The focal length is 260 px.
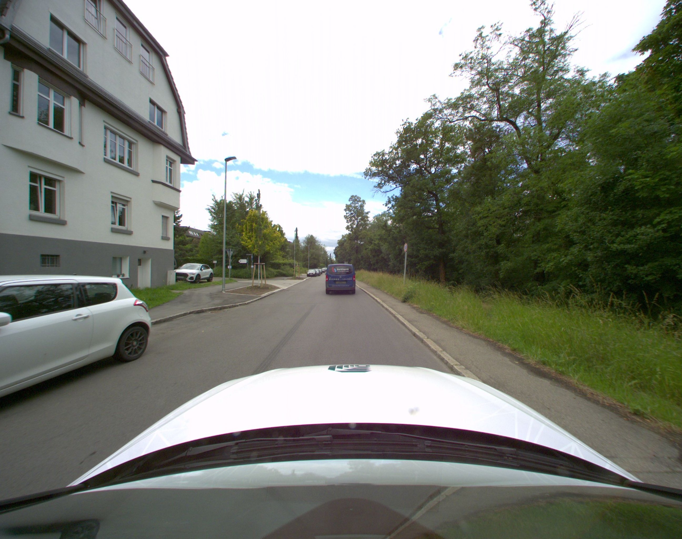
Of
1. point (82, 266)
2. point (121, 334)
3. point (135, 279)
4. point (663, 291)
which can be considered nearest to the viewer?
point (121, 334)

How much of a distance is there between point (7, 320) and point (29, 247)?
9272 millimetres

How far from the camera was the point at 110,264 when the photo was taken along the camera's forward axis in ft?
41.7

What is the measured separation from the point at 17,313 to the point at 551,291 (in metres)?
17.3

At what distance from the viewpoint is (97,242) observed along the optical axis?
12112 millimetres

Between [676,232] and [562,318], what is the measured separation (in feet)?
20.4

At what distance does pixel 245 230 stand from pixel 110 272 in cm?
2232

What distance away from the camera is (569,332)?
453cm

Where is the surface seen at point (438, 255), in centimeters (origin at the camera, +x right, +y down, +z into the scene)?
(934, -126, 2566)

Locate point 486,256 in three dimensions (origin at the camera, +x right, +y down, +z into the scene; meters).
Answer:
(9.57, -0.78, 17.41)

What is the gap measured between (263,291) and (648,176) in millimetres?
18480

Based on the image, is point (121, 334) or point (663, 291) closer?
point (121, 334)

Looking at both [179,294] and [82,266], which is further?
[179,294]

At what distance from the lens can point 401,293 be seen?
43.4 feet

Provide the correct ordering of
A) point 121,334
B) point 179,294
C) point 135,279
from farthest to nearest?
point 179,294
point 135,279
point 121,334

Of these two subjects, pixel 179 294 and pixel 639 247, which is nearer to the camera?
pixel 639 247

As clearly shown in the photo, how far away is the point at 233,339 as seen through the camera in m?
6.41

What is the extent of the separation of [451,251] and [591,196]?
17562 millimetres

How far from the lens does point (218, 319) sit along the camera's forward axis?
9161mm

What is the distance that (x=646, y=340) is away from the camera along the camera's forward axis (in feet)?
12.1

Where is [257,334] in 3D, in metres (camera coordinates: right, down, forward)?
(-2.34, 1.75, 6.75)

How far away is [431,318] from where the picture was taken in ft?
26.6

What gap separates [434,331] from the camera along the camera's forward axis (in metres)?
6.35
